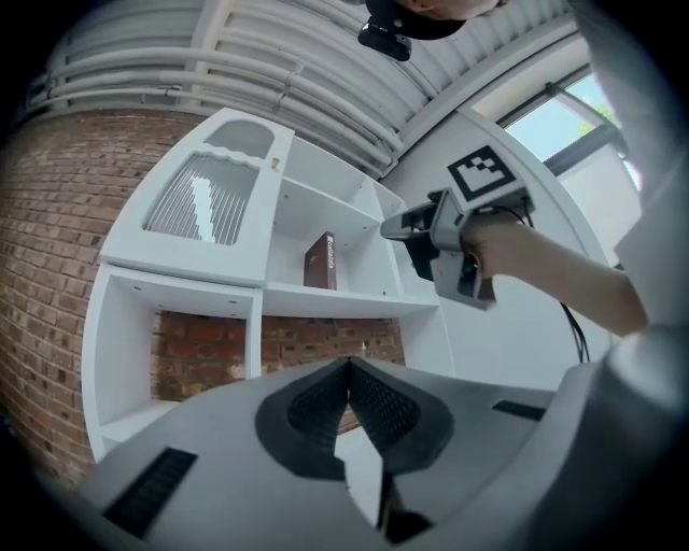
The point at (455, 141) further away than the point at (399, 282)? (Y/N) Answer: Y.
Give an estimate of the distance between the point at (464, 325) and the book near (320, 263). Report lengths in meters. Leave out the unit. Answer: 0.874
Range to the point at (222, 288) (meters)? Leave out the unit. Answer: 0.221
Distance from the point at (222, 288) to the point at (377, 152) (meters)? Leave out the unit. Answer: 1.443
